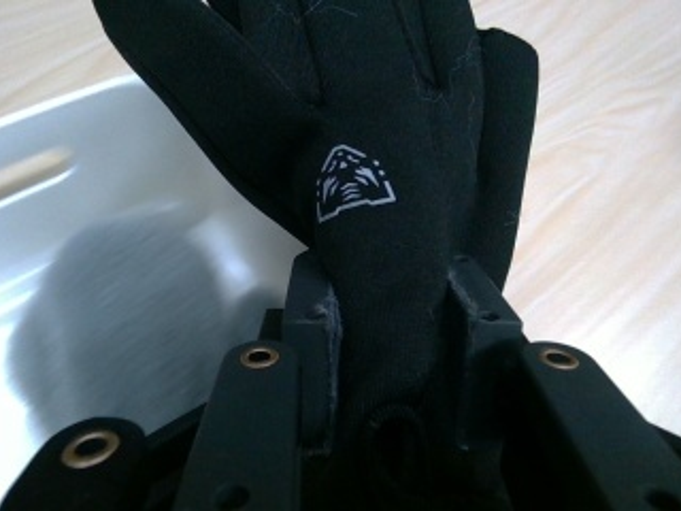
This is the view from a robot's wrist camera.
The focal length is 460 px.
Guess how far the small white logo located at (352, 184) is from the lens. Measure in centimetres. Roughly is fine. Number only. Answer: 10
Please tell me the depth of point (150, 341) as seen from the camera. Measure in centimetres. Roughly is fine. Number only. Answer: 24
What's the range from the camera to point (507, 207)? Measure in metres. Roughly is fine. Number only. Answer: 0.14
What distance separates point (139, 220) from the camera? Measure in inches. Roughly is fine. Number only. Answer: 11
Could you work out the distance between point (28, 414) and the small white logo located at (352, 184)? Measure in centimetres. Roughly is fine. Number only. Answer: 22
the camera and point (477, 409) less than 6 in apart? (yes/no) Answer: Yes.
